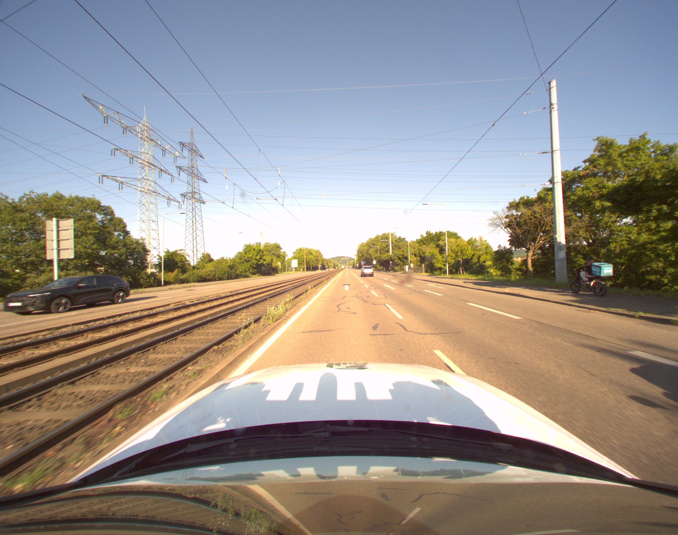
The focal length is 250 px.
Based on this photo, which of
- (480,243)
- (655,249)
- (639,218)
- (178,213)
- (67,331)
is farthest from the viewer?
(480,243)

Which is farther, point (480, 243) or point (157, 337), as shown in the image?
point (480, 243)

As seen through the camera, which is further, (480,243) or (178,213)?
(480,243)

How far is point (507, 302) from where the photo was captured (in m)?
9.97

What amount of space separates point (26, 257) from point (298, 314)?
1145 inches

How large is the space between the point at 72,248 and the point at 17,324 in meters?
14.6

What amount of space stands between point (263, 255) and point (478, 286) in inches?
2071

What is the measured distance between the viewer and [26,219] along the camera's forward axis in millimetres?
22235

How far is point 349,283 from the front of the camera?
22.6 metres

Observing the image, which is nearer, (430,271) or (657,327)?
(657,327)

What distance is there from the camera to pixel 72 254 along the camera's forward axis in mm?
19375

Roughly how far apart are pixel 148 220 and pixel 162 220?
26755 mm

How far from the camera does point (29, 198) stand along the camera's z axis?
934 inches

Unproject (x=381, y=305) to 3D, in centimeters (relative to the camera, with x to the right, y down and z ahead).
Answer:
(148, 151, 986)

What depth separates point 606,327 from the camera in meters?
5.90

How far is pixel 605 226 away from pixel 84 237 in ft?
142

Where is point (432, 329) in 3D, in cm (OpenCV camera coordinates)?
(208, 148, 595)

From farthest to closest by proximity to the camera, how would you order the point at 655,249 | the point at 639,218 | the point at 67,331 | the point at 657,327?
the point at 655,249
the point at 639,218
the point at 67,331
the point at 657,327

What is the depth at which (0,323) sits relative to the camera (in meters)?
9.26

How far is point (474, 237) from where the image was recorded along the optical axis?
74833 millimetres

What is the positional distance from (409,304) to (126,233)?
134 ft

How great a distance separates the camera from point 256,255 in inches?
2312

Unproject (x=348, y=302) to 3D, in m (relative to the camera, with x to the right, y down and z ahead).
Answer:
(0.18, 1.53, 10.85)
